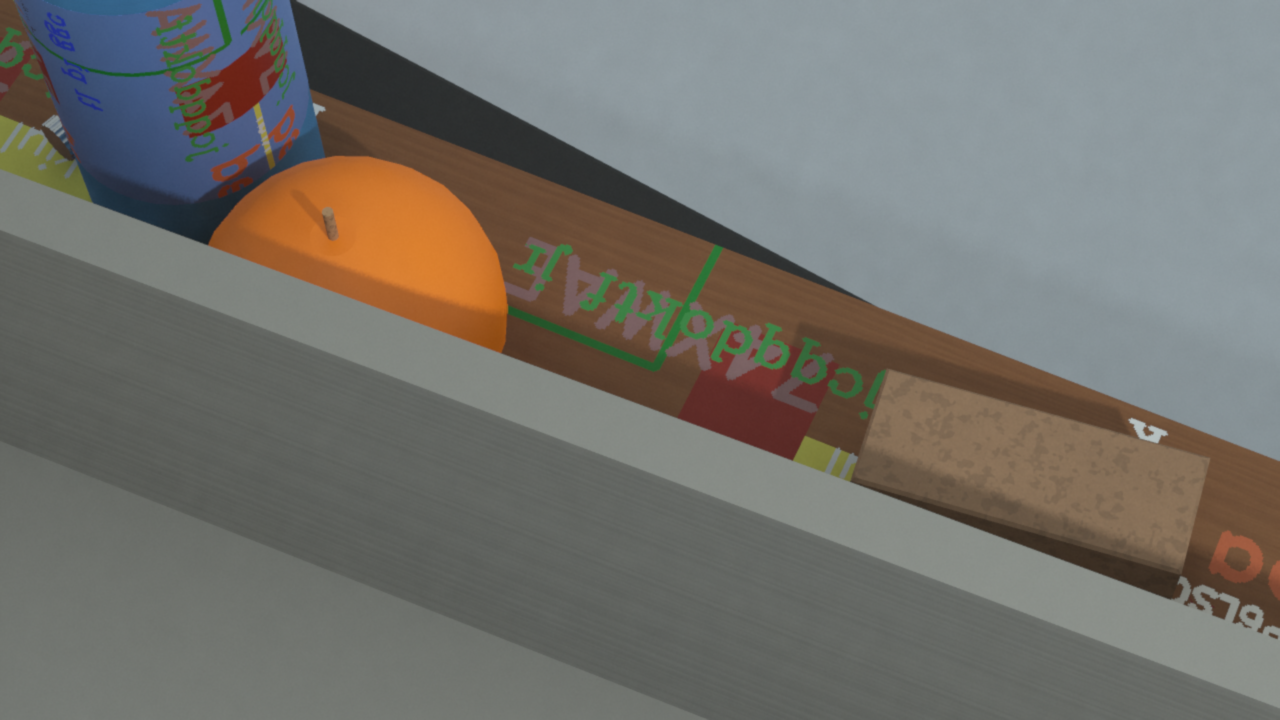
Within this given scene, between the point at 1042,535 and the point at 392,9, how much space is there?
4.156ft

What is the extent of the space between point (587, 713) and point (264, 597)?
8.2 centimetres

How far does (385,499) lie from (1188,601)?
192 millimetres

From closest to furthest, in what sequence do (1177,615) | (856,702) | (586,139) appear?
(1177,615) < (856,702) < (586,139)

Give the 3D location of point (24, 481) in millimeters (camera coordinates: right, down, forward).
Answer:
(-149, 29, 617)

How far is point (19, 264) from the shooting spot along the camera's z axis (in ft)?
1.720

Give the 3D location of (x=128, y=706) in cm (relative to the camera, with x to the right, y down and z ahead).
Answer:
(-11.8, 8.0, 58.8)

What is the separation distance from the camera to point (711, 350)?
2.080 ft

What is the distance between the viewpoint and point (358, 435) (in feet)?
1.729

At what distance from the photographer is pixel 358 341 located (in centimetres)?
49.9

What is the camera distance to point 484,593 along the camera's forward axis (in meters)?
0.574

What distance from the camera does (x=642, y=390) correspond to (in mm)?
629

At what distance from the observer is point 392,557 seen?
579mm

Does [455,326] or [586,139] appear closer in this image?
[455,326]

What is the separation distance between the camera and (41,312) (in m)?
0.541

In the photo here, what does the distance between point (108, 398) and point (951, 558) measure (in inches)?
7.94
